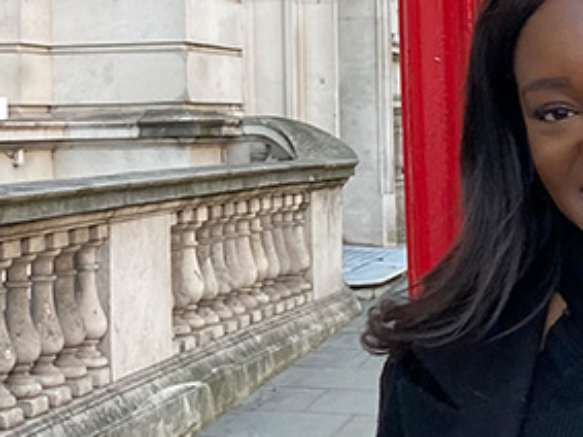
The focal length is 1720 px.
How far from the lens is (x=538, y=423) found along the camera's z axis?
187cm

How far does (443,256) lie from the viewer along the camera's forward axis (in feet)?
7.14

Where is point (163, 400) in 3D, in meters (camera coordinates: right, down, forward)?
(-0.60, 0.86, 8.10)

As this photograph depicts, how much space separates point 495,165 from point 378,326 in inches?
9.2

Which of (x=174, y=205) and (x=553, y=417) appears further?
(x=174, y=205)

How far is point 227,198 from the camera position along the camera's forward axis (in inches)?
384

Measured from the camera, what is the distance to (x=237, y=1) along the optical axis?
1595 centimetres

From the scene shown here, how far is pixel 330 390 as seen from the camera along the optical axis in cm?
1005

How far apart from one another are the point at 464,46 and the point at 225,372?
6.98m

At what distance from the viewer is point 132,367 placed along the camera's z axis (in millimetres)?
7945

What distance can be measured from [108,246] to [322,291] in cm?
475

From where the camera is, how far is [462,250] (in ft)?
6.66

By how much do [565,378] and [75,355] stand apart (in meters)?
5.64

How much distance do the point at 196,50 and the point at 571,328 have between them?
12.9m

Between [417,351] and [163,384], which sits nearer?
[417,351]

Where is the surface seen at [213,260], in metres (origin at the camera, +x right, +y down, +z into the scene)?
(-0.45, 0.24, 9.79)

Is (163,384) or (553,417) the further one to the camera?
(163,384)

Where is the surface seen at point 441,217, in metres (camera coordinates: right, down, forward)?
(0.20, 0.00, 2.34)

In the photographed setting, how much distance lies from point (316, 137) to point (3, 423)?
8.59m

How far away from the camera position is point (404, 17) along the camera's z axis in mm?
2393

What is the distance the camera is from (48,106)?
14373 millimetres
